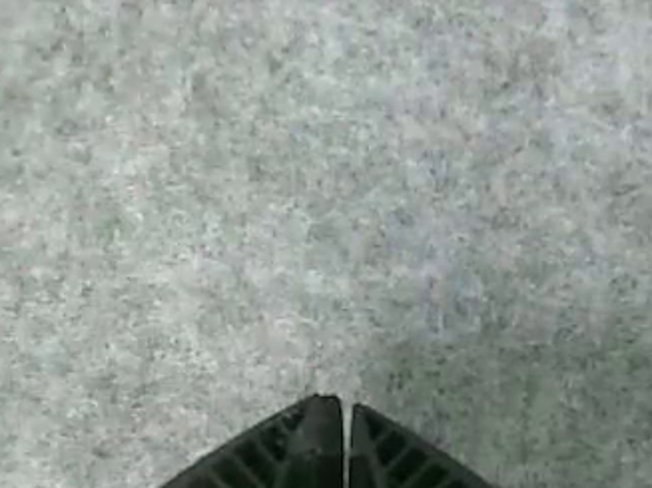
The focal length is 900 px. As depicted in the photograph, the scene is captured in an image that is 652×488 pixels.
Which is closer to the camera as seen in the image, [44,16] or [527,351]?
[527,351]

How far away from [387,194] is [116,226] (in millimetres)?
45

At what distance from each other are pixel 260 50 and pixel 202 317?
44 mm

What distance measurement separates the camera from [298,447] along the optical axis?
114mm

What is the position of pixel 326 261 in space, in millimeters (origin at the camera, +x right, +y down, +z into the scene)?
(0, 3, 142)

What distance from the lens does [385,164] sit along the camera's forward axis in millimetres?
142

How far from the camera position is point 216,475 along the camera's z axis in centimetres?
11.0

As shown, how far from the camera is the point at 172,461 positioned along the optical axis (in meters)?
0.143

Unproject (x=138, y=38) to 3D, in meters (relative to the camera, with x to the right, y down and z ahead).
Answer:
(-0.031, -0.034, 0.153)

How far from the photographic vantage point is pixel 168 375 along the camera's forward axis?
0.475 ft

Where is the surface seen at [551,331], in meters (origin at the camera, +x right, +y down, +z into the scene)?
(0.034, 0.013, 0.134)

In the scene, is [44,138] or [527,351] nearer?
[527,351]

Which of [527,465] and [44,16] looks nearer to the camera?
[527,465]

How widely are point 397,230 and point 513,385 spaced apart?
0.030 m

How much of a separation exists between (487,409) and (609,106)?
0.165 feet

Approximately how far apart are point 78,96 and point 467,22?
0.065 metres

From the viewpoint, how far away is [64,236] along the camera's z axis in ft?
0.496

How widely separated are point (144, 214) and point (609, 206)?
0.074 m

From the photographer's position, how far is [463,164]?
140 millimetres

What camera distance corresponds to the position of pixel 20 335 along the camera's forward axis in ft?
0.493

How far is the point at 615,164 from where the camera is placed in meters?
0.135
